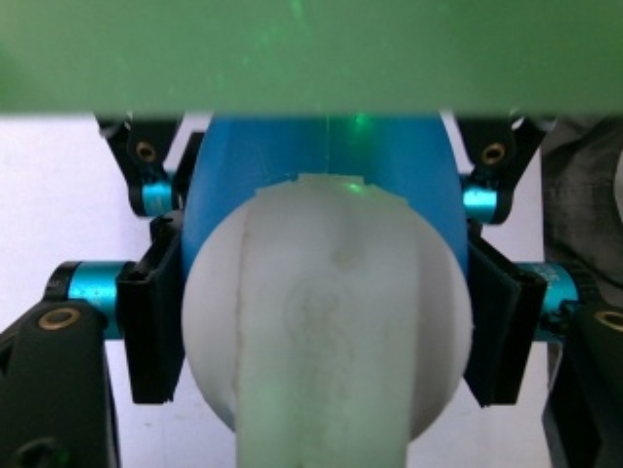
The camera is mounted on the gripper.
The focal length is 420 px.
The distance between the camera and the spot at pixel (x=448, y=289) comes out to 0.069 m.
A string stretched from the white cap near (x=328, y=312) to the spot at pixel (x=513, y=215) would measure 0.314 m.
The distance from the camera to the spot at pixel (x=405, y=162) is 0.077 m.
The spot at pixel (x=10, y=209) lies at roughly 0.322 m from the camera.
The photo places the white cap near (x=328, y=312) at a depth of 0.056 m.
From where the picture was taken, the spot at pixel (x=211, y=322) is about 0.066 m away.
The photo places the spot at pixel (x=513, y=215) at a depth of 0.332 m.
